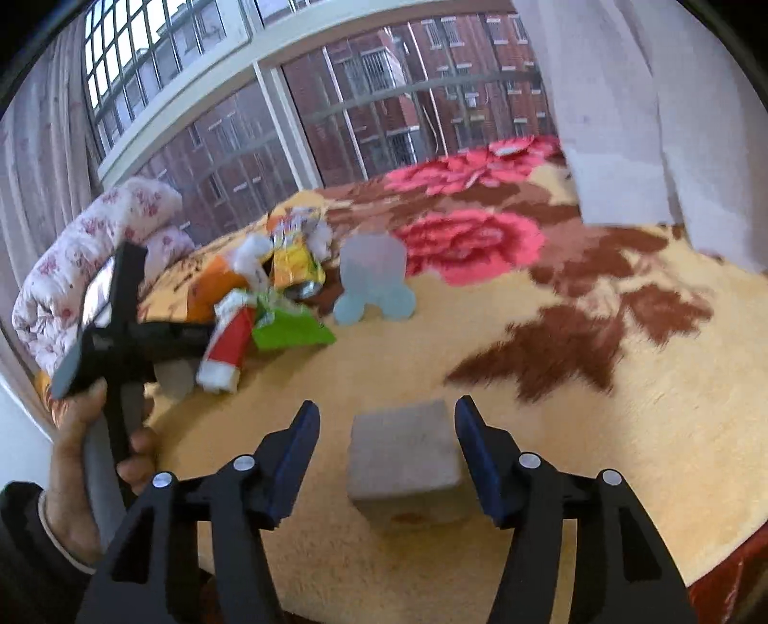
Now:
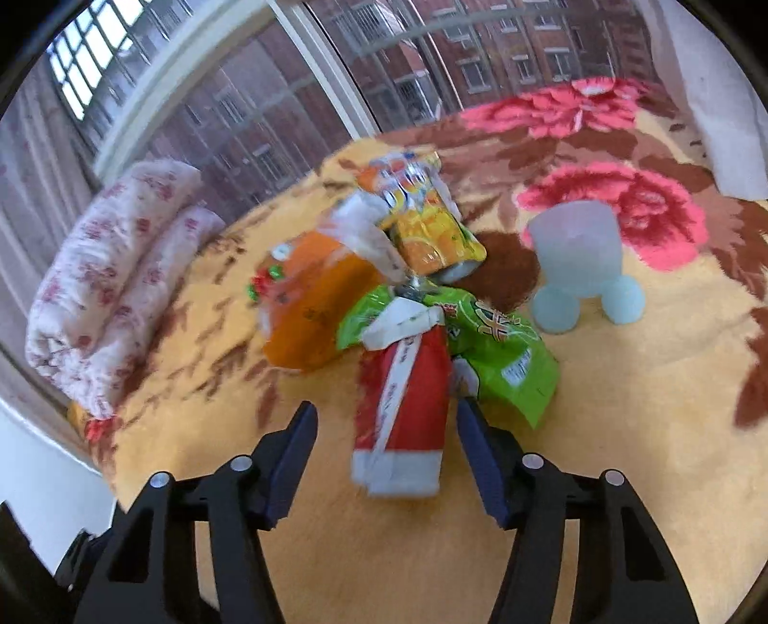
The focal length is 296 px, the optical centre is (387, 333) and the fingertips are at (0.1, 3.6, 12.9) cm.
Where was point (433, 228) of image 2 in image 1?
[291, 259]
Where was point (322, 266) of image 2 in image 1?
[216, 278]
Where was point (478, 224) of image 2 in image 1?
[339, 260]
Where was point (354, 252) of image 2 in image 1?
[234, 270]
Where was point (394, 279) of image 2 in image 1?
[256, 288]
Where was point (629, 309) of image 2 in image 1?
[399, 310]
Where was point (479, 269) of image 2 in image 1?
[322, 289]
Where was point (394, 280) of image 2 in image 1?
[258, 289]
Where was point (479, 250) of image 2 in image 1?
[321, 275]
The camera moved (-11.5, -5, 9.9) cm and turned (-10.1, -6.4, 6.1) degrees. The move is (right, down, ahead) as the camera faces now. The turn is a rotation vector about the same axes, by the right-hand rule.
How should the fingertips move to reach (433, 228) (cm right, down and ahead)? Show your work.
Match in image 1: (291, 259)
Lens distortion: too large to triangulate
Estimated depth ~ 20.2 cm
Right of the camera ~ 3.3 cm
Down from the camera ~ -7.5 cm
From the fingertips = (right, down, depth) - fingertips = (3.3, -7.5, 20.2) - (0.1, 3.6, 12.9) = (3.2, -11.1, 7.3) cm
Between the fingers? no
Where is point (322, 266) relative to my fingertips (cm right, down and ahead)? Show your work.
Match in image 1: (216, 278)
Lens distortion: too large to triangulate
Estimated depth ~ 17.4 cm
Right of the camera ~ -4.0 cm
Down from the camera ~ -4.1 cm
From the fingertips = (right, down, depth) - fingertips = (-4.0, -4.1, 17.4) - (0.1, 3.6, 12.9) = (-4.1, -7.7, 4.5) cm
Between the fingers? no
